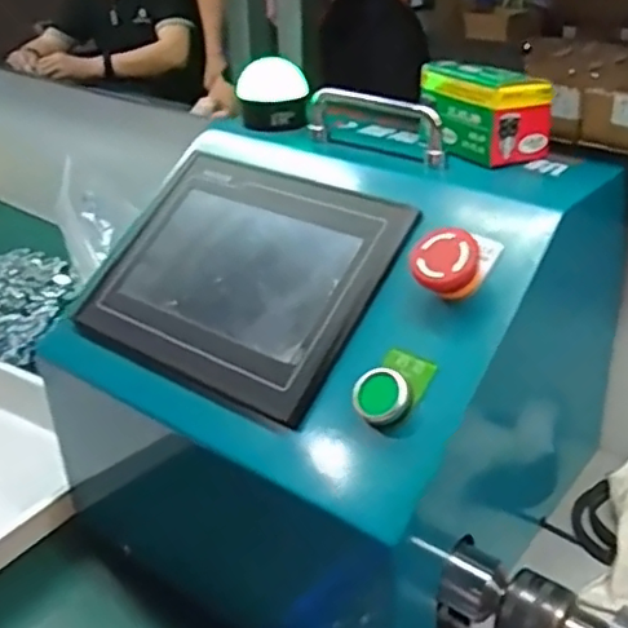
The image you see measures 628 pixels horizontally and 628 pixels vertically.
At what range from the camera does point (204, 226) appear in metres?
0.515

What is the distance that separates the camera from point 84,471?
0.608m

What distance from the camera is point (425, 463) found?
368 mm

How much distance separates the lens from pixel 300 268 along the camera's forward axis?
45.7 cm

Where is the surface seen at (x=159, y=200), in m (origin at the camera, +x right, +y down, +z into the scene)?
(-0.108, -0.082, 0.550)

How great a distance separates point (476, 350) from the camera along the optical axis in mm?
382

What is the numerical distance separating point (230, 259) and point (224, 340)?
0.064 metres

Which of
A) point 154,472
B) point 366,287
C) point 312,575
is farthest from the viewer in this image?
point 154,472

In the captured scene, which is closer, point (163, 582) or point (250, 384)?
point (250, 384)

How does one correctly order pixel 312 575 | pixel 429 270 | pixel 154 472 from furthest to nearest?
pixel 154 472 → pixel 312 575 → pixel 429 270

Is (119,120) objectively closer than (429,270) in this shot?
No

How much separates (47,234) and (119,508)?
0.596 meters

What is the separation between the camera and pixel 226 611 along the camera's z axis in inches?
20.49

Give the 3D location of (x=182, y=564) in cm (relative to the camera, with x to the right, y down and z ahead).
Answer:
(-9.1, 17.9, 56.5)

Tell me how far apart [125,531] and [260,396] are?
24.6 centimetres

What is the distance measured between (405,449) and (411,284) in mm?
94

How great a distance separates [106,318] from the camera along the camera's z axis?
0.511 m

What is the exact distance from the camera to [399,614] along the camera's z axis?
18.83 inches

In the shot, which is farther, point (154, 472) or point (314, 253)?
point (154, 472)

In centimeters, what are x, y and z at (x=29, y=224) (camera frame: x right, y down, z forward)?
(-41.4, -13.6, 116.3)

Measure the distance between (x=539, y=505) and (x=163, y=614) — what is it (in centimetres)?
28.0

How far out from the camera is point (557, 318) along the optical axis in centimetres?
55.9

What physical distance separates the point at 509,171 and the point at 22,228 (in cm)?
87.7
